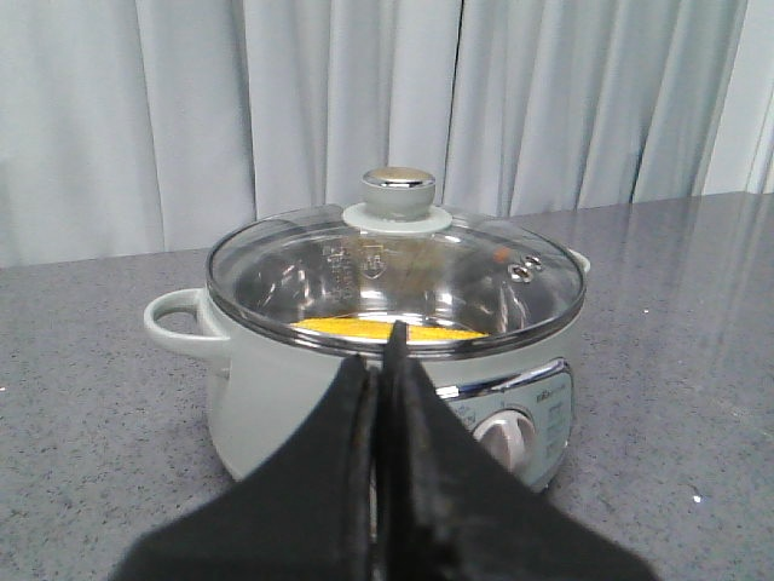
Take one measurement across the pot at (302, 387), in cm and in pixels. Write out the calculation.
Physical size ≈ 23.4 cm
Edge pixels: (144, 316), (567, 333)
Size in pixels = √((567 − 144)² + (333 − 316)²) = 423 px
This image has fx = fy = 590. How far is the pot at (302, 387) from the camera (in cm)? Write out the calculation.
Distance = focal length × physical size ÷ size in pixels = 590 × 23.4 ÷ 423 = 32.6 cm
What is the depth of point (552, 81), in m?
0.879
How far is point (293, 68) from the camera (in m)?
0.729
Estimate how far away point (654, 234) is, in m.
0.922
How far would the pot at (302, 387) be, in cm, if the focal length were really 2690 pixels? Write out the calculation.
Distance = focal length × physical size ÷ size in pixels = 2690 × 23.4 ÷ 423 = 148.8 cm
